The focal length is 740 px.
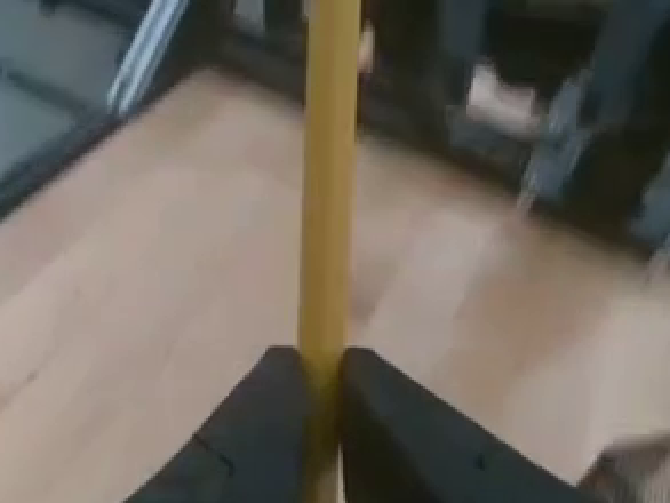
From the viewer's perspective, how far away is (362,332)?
0.464m

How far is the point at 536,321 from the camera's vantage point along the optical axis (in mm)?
511

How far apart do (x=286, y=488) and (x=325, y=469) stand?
2.9 cm

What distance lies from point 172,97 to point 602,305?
0.368 m

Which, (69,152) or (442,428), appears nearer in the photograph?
(442,428)

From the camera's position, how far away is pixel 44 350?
1.286 ft

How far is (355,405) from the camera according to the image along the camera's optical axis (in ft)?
0.297

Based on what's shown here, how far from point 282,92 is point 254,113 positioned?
0.042 m

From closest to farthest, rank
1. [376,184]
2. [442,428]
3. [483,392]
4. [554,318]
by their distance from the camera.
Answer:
[442,428] → [483,392] → [554,318] → [376,184]

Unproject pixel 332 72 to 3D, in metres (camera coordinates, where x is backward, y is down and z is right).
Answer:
(-0.086, -0.020, -0.001)

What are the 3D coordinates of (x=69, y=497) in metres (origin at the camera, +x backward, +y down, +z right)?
(-0.334, 0.116, -0.125)

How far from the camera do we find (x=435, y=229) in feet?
1.840

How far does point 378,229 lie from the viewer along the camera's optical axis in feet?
1.789

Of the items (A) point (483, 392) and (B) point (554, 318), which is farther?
(B) point (554, 318)

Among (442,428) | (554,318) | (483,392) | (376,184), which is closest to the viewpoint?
(442,428)

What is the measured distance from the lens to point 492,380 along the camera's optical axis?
461 mm

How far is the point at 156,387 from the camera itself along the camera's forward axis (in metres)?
0.393

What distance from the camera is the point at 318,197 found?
0.087 metres

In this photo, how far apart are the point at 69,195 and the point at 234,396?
442mm

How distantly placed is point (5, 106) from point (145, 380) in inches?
75.80

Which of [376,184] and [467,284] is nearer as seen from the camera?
[467,284]

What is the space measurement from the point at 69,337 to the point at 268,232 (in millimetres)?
163

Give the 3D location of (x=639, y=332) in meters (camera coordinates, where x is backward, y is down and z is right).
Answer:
(-0.529, 0.055, 0.203)
